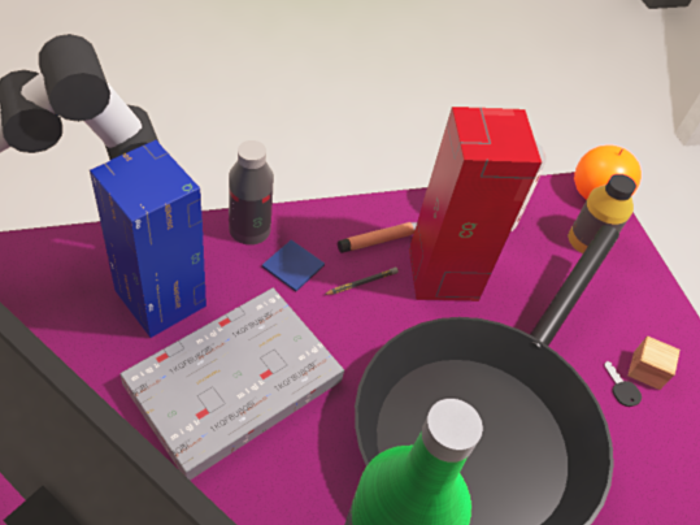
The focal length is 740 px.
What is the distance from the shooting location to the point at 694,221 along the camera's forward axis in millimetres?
1986

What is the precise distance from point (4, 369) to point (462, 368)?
58.3 centimetres

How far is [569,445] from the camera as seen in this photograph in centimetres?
74.1

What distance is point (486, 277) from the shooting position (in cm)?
80.9

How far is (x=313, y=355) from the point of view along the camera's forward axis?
747 millimetres

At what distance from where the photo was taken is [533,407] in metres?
0.767

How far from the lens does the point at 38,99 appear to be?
2.065 ft

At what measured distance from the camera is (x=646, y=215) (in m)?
1.980

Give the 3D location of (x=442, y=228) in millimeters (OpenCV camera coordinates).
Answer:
(90, -34, 738)

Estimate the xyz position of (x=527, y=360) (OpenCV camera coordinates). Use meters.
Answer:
(0.181, 0.100, 0.775)

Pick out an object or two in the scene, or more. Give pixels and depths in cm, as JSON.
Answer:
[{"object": "box", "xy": [230, 381], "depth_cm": 71.7}, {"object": "cube", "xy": [653, 363], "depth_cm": 78.2}, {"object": "bottle", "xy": [604, 209], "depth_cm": 85.4}]

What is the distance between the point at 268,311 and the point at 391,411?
0.162 m

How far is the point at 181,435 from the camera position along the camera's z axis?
0.676 meters

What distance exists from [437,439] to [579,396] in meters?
0.385

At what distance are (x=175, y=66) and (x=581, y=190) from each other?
1.507m
